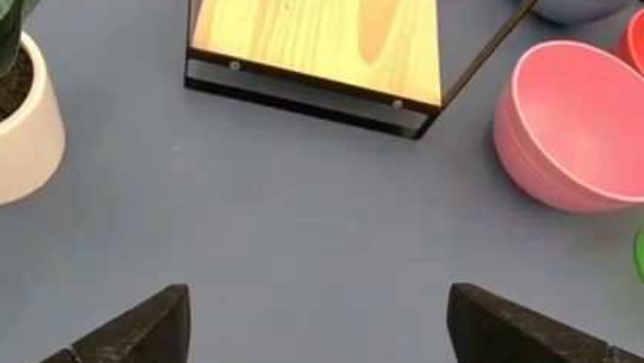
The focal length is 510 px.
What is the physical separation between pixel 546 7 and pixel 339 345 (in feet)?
1.35

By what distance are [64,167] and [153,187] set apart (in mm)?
60

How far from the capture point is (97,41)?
381mm

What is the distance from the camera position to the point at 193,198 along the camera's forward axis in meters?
0.34

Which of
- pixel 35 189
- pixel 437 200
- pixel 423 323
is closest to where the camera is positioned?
pixel 35 189

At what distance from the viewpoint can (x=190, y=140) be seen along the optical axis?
36.5 cm

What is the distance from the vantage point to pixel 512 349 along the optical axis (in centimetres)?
8.3

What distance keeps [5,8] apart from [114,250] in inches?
6.77

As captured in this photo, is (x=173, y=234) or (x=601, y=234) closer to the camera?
(x=173, y=234)

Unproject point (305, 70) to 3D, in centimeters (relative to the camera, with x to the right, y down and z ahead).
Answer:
(-1.3, -8.0, 37.4)

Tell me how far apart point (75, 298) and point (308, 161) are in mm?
192

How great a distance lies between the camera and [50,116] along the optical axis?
0.969ft

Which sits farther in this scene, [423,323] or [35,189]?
[423,323]

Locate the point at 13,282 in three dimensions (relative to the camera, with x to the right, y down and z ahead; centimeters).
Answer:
(-18.5, 6.0, 28.2)

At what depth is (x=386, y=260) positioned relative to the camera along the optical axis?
0.37m

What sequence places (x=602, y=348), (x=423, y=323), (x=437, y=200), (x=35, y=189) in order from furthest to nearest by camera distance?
1. (x=437, y=200)
2. (x=423, y=323)
3. (x=35, y=189)
4. (x=602, y=348)

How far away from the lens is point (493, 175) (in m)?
0.44

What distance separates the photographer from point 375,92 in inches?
15.28

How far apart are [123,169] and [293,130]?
13.2 centimetres

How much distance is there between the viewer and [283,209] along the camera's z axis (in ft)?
1.19

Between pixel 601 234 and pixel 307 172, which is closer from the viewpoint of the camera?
pixel 307 172

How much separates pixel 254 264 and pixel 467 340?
25.0 cm

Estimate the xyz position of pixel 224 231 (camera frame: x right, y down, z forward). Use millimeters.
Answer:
(-67, 34, 340)
